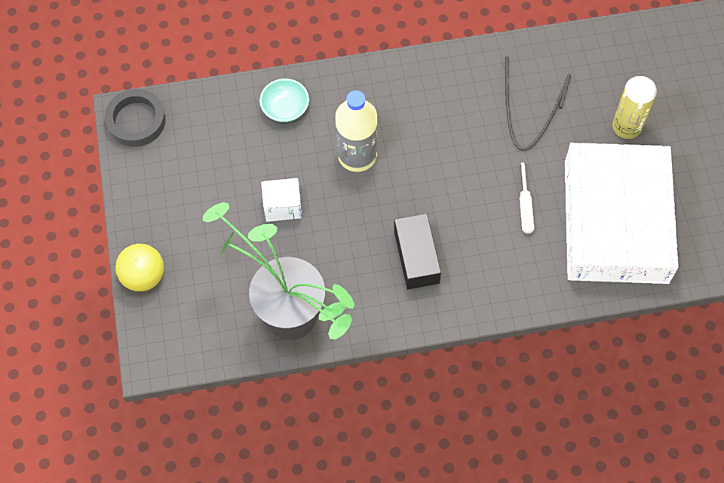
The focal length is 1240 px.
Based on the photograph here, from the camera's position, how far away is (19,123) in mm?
3048

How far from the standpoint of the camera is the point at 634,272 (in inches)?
81.31

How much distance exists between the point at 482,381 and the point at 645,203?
31.84 inches

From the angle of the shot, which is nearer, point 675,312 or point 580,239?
point 580,239

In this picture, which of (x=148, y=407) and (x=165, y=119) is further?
(x=148, y=407)

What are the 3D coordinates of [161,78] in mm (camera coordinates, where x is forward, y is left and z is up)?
(3096, 498, 404)

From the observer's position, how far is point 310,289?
6.520ft

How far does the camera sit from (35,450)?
2718 mm

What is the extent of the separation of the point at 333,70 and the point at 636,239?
2.075ft

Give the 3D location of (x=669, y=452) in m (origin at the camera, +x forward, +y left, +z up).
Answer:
(2.702, -0.667, -0.458)

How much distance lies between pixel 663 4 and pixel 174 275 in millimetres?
1652

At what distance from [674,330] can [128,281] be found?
133.8cm

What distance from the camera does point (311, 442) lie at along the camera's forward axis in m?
2.719

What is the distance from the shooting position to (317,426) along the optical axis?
2.733m

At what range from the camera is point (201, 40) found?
314.0 centimetres

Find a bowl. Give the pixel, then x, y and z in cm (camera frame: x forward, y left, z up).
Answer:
(284, 100), at (225.0, 14.0, 25.4)

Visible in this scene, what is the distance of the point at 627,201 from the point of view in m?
2.088

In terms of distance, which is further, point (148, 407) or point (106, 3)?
point (106, 3)
